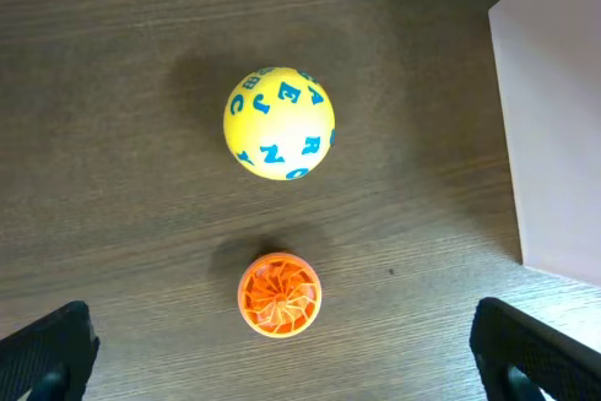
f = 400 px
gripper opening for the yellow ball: 6 cm
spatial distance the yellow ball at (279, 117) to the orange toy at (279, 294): 11 cm
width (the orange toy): 5 cm
